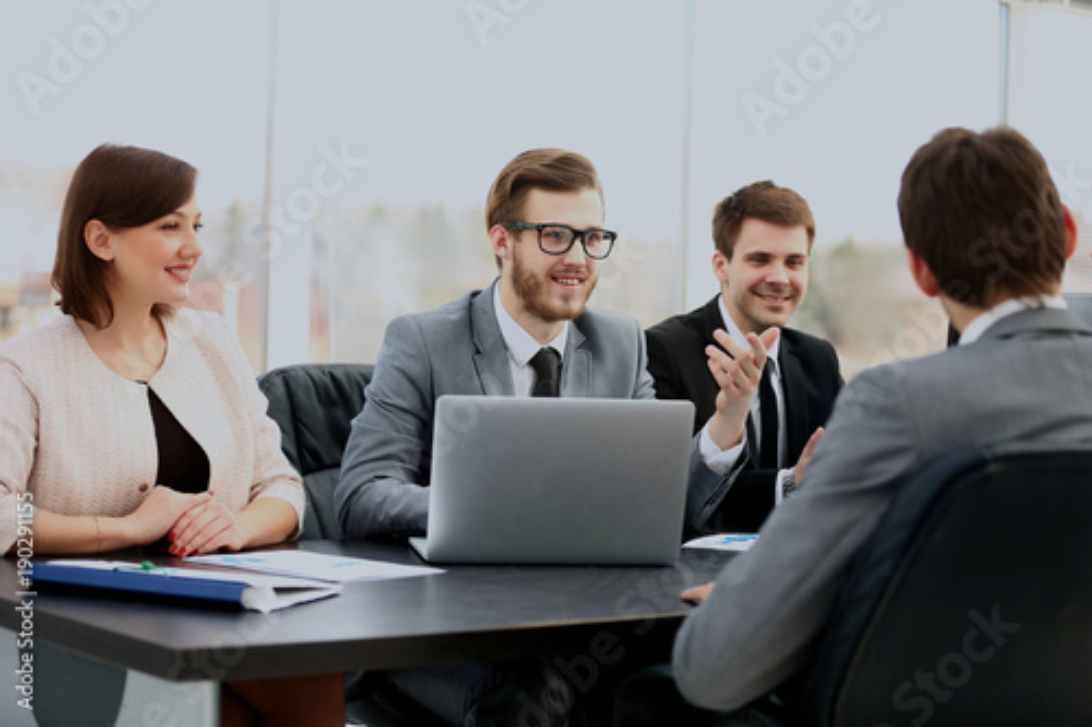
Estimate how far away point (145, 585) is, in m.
1.62
